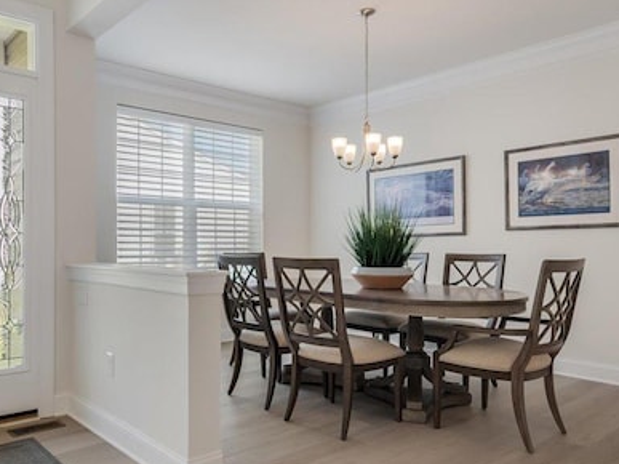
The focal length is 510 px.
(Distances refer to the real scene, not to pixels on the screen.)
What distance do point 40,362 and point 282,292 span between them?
4.94ft

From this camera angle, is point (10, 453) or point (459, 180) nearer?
point (10, 453)

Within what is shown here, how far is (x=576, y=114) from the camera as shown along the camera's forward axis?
437 centimetres

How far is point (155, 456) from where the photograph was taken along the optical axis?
2228 millimetres

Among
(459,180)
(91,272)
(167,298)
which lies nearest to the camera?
(167,298)

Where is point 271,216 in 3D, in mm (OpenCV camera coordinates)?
(-466, -172, 5968)

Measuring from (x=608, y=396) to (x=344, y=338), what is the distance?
2.18 metres

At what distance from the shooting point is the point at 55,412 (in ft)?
9.47

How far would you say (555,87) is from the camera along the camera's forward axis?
449 centimetres

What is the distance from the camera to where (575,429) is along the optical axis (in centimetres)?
308

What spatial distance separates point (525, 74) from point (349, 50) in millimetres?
1508

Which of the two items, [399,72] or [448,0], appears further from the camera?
[399,72]

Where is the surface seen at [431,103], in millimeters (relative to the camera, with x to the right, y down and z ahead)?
(1161, -1254, 5261)

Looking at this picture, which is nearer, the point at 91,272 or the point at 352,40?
the point at 91,272

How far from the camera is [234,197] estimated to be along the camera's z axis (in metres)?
5.65

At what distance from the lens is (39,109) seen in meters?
2.89

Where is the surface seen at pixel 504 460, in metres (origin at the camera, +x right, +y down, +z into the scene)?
(0.93, 1.11, 2.58)

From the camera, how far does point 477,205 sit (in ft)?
16.2

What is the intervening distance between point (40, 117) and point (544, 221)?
390 cm

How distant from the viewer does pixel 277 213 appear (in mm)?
6026

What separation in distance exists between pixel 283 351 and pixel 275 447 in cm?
69

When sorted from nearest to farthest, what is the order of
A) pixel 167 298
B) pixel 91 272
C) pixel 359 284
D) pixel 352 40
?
1. pixel 167 298
2. pixel 91 272
3. pixel 359 284
4. pixel 352 40

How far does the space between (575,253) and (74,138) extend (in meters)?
3.84
